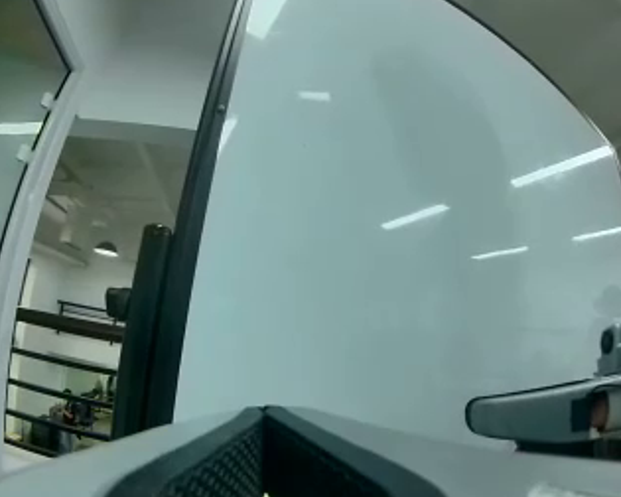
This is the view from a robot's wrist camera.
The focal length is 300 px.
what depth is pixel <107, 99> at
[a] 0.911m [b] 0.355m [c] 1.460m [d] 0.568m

c

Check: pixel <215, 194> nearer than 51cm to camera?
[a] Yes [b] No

a

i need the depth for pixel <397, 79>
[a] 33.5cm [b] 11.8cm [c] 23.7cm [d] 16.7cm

a

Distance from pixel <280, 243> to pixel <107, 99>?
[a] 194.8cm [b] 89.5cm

a

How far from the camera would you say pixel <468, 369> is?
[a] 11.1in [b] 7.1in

a

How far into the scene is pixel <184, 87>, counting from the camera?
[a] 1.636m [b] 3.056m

a

